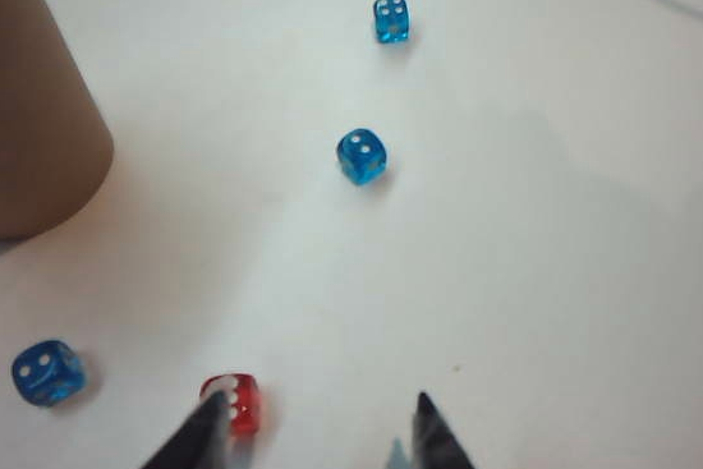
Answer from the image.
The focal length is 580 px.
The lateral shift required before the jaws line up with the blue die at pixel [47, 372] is 6.9 cm to the left.
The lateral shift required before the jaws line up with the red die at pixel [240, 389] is 2.2 cm to the left.
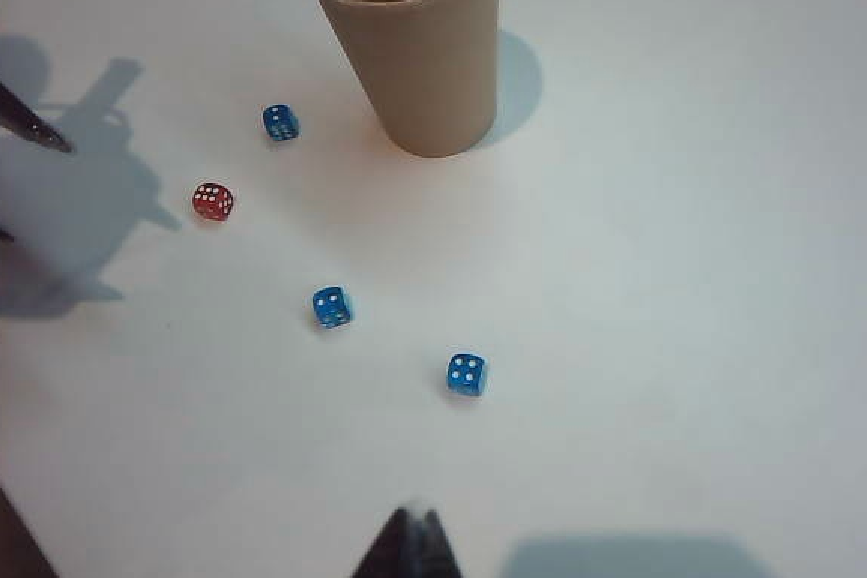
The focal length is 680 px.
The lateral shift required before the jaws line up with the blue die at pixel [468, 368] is 0.3 cm to the right.
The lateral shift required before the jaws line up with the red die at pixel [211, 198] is 10.7 cm to the left.
